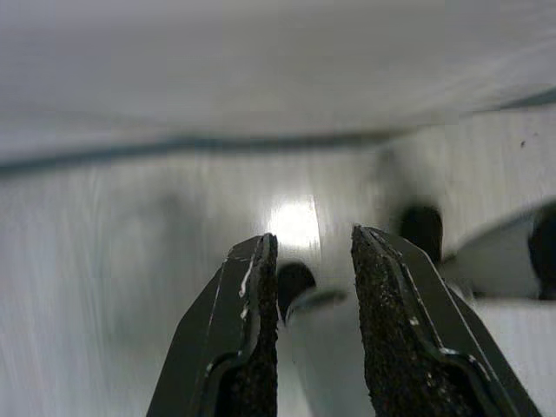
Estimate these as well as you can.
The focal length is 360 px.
**So how far away from us is the point at [258, 276] in this picture?**
7.9 centimeters

**Please report the distance between the lens and the point at [440, 198].**
61.3 centimeters

**Depth estimate for the point at [300, 220], please.**
61.2 centimeters

**How far is the point at [188, 367] from me, looking through this camera?**
6.2 centimeters

**Tell me the distance between the camera and the point at [450, 221].**
61.0 centimeters

**At what distance from the camera does the point at [94, 276] appear?**
58.1 centimeters

**Distance of the point at [27, 367] from the lens?**
57.5 centimeters

